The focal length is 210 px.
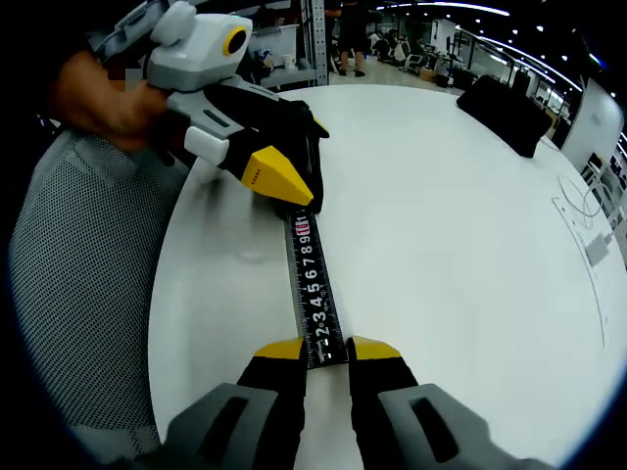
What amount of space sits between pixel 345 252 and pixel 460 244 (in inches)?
4.23

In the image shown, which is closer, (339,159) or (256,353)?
(256,353)

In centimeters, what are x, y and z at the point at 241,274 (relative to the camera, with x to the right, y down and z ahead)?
(-6.4, 2.8, 15.6)

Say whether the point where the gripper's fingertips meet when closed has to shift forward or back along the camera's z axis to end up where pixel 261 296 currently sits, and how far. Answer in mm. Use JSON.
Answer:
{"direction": "forward", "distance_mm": 20}

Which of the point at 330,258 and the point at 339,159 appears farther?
the point at 339,159

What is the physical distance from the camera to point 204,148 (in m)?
0.113

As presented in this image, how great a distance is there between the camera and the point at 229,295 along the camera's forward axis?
5.77 inches

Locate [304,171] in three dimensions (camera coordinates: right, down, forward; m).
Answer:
(-0.013, -0.050, 0.147)

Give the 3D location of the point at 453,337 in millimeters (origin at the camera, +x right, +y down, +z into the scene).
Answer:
(95, 71, 117)

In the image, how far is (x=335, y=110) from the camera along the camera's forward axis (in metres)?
0.314

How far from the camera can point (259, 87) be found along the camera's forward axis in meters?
0.170

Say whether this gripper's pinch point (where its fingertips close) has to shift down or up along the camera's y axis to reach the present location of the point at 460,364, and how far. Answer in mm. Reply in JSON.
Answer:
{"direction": "down", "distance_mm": 28}

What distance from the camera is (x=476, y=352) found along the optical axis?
107 millimetres

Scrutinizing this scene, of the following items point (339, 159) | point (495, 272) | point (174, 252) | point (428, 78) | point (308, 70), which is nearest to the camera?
point (495, 272)

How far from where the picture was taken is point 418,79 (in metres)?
2.944

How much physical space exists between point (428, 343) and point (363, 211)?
12.2 cm

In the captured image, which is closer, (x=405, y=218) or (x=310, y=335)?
(x=310, y=335)

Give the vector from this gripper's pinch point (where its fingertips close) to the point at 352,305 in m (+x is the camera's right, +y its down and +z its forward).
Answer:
(0.017, -0.017, 0.013)

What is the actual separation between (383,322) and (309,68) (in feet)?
3.575

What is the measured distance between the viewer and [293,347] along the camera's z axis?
92 mm

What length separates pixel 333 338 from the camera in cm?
11.4

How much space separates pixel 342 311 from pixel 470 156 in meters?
0.290

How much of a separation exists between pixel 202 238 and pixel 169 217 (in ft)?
0.321

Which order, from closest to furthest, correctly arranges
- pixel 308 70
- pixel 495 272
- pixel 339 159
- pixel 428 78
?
1. pixel 495 272
2. pixel 339 159
3. pixel 308 70
4. pixel 428 78

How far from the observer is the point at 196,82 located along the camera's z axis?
0.107 metres

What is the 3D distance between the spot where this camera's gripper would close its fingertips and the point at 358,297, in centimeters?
3.4

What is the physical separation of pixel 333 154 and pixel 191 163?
0.220 metres
